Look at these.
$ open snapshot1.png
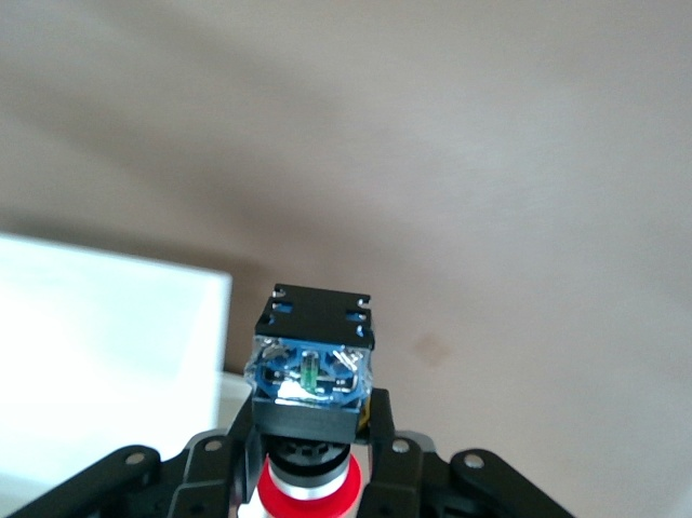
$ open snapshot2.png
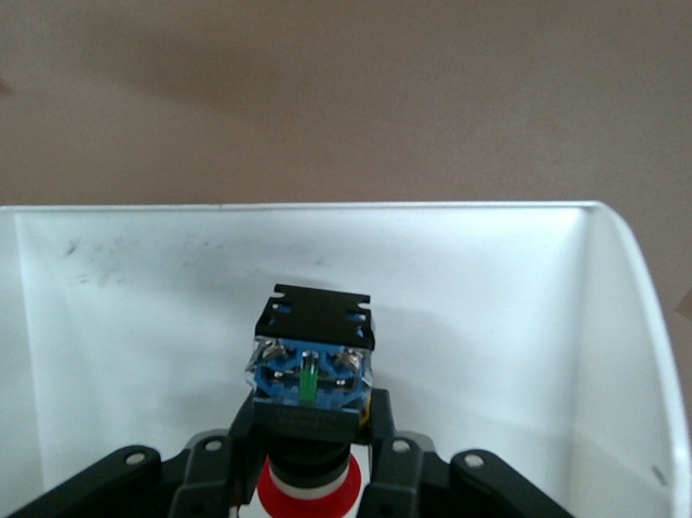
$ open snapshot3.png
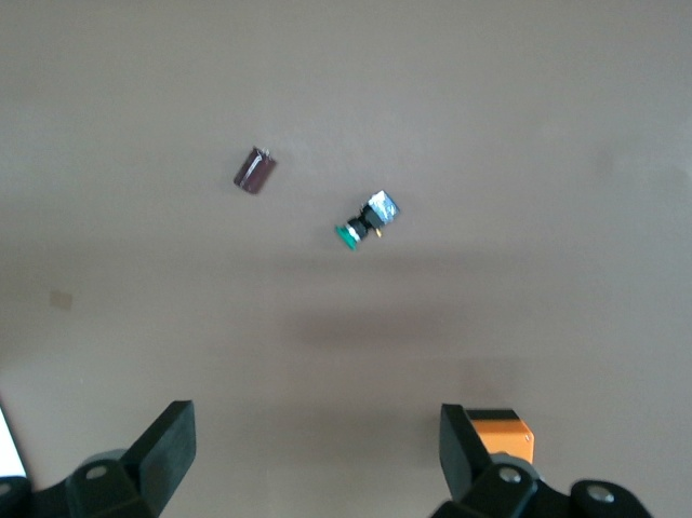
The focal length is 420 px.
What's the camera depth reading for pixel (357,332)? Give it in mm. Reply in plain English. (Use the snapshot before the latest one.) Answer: Pixel (357,332) sits about 136 mm away.
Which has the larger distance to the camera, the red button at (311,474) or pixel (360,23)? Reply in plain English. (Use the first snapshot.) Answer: Pixel (360,23).
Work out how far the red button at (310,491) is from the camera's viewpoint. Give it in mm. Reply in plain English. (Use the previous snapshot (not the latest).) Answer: Roughly 135 mm.
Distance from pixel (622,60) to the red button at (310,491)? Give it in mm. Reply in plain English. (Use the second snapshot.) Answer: About 326 mm apart.
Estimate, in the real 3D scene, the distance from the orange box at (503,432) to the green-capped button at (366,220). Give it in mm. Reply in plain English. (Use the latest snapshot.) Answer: They're about 318 mm apart.
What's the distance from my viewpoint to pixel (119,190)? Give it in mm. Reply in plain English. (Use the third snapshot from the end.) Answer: I'd estimate 393 mm.
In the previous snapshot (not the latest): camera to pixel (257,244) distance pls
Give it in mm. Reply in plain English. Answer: Looks like 167 mm.
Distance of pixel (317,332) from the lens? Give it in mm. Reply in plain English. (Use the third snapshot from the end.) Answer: Roughly 133 mm.
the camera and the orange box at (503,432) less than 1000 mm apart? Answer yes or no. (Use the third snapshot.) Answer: Yes
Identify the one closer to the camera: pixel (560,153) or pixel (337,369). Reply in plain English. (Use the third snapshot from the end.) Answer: It looks like pixel (337,369) is nearer.
